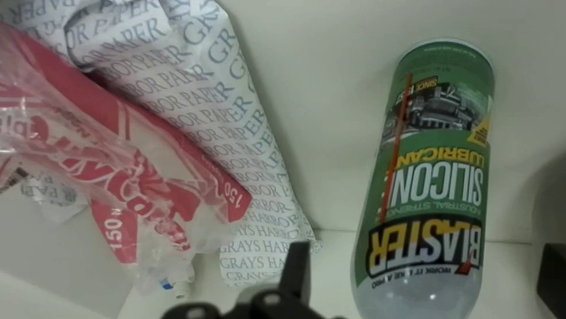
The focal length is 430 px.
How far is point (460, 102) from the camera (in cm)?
23.5
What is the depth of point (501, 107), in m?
0.295
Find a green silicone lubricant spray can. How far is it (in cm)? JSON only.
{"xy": [419, 252], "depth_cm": 18.8}
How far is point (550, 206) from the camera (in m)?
0.323
